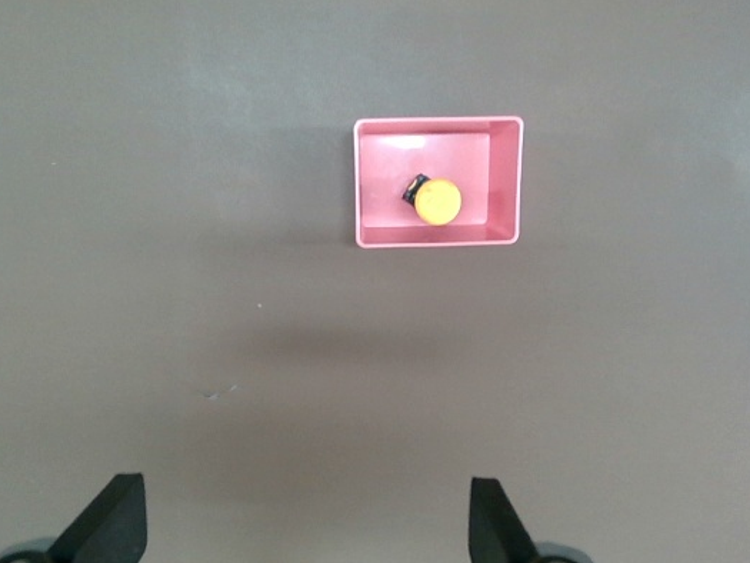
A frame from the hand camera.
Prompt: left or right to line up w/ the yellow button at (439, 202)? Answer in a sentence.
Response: From the hand's current position, the yellow button at (439, 202) is to the right.

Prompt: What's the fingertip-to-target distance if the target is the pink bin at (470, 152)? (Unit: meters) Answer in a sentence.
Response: From the end effector fingertips to the pink bin at (470, 152) it is 0.440 m.

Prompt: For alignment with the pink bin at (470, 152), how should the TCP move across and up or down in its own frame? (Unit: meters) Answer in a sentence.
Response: To center the pink bin at (470, 152) on the tool axis, the gripper moves 0.133 m to the right and 0.150 m up.

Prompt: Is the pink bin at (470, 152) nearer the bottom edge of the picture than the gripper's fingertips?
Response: No.

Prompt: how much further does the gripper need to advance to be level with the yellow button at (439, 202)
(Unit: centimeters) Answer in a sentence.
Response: Moving straight along its axis, the tool tip reaches the level of the yellow button at (439, 202) after 31.5 cm.

